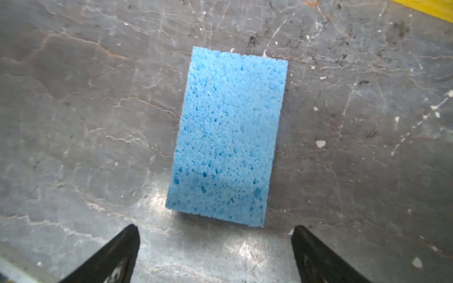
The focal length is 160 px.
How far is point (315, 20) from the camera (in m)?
0.136
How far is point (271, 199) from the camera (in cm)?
13.1
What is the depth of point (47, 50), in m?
0.143
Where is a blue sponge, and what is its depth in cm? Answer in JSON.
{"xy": [235, 89], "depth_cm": 12.1}
